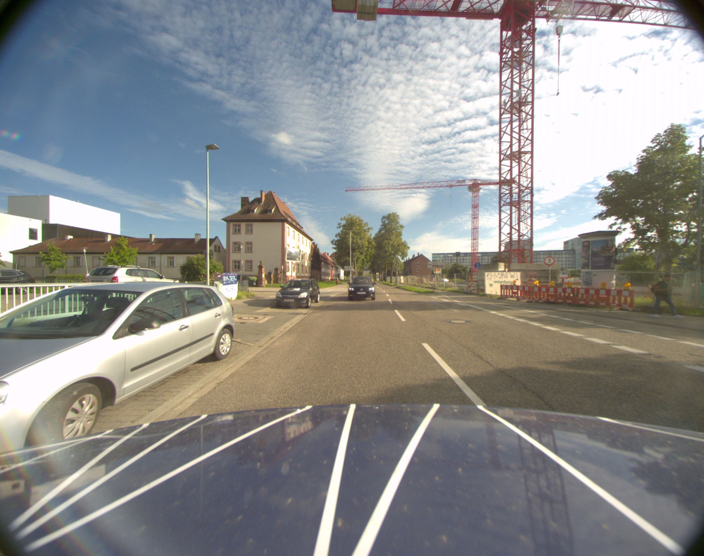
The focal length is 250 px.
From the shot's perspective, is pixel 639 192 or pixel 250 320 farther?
pixel 639 192

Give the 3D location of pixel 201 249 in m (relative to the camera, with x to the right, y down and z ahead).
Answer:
(-27.78, -5.63, 45.16)

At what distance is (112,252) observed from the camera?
3894 cm

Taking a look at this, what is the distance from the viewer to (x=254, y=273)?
4453cm

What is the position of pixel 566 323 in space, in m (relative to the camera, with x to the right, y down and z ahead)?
(7.10, 1.42, 8.23)

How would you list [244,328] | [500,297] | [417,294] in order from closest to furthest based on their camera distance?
[244,328], [500,297], [417,294]

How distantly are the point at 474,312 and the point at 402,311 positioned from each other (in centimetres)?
305

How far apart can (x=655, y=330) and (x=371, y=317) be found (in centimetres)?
874

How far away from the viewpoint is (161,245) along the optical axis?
46.9 meters

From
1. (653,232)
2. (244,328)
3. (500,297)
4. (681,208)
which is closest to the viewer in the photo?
(244,328)

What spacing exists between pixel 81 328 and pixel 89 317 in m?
0.17

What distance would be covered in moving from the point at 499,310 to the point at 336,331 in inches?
321

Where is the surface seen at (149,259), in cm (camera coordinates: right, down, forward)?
(-3754, -385, 4544)

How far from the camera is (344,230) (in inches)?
1646

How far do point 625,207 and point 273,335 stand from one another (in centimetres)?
1835

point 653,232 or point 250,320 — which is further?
point 653,232

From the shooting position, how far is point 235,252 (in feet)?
146

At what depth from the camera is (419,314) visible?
407 inches

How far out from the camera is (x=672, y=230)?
13.1m

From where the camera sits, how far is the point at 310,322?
9.26m

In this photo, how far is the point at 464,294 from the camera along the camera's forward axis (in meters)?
21.8

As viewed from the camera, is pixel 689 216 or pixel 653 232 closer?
pixel 689 216

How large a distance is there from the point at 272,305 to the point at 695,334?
15.6 m
